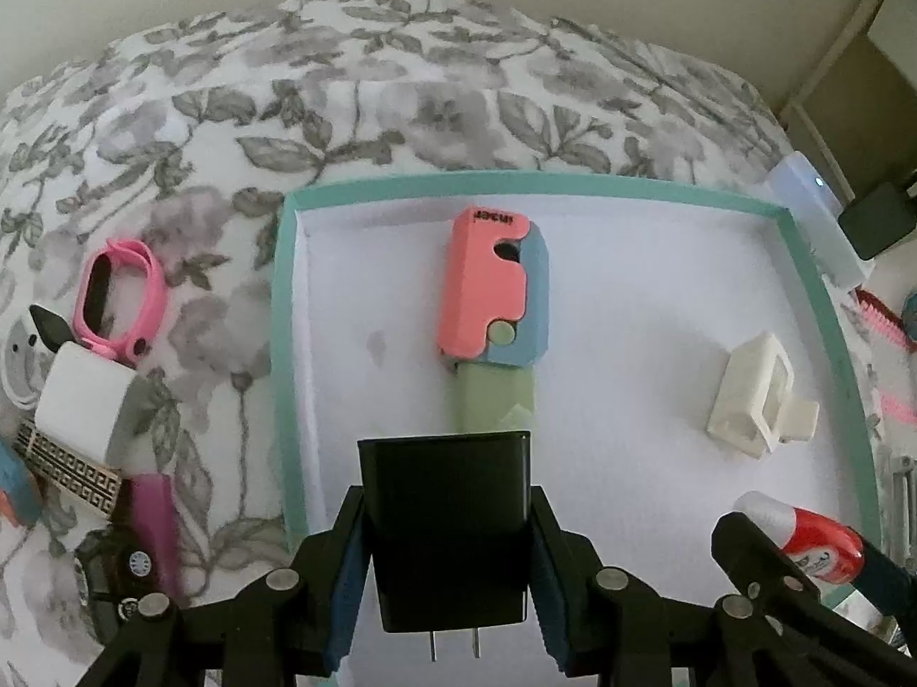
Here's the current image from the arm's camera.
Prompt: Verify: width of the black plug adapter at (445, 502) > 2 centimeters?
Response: Yes.

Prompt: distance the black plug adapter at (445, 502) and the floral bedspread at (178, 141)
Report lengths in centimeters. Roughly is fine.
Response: Roughly 26 centimeters in a straight line.

